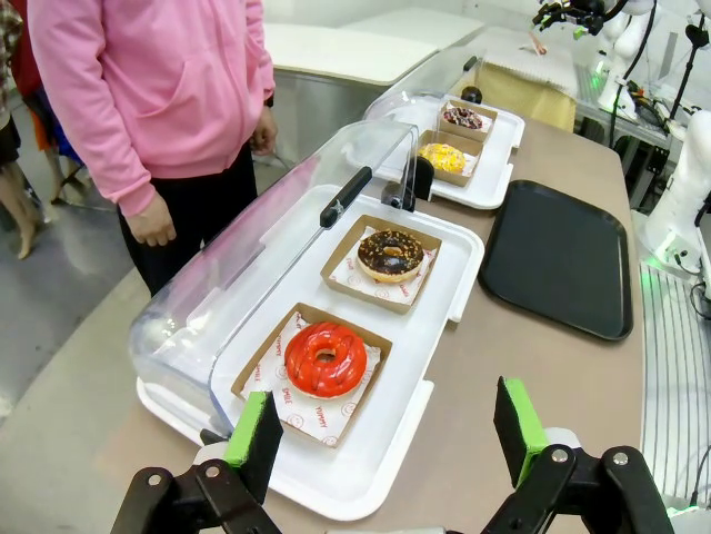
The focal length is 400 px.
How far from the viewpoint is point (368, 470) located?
38.3cm

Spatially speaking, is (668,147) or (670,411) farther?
(668,147)

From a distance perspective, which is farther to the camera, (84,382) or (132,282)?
(132,282)

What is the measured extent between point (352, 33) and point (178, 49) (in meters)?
1.242

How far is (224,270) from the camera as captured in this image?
33.2 centimetres

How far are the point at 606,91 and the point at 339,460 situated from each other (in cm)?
187.7

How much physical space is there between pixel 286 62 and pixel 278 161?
127.8 cm

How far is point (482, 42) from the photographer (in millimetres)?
1828

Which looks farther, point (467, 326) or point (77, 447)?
point (77, 447)

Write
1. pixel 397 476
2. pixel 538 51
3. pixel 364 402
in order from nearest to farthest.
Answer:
pixel 397 476 → pixel 364 402 → pixel 538 51

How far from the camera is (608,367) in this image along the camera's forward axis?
1.560 ft

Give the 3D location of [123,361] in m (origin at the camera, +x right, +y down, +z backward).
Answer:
(-0.903, 0.342, -1.368)

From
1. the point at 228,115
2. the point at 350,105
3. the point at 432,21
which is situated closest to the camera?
the point at 228,115

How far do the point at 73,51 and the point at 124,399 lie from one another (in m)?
1.217

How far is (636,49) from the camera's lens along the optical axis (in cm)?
113.6

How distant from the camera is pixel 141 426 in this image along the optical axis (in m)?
0.400

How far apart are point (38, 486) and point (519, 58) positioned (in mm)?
2764

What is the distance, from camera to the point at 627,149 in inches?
69.27

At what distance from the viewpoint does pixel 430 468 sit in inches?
15.38

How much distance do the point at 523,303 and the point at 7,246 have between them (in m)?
2.709

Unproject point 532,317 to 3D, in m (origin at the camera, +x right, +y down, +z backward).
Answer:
(0.253, 0.064, -0.536)

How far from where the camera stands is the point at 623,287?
0.583 metres

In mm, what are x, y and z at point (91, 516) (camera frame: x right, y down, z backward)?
(-864, 798, -939)
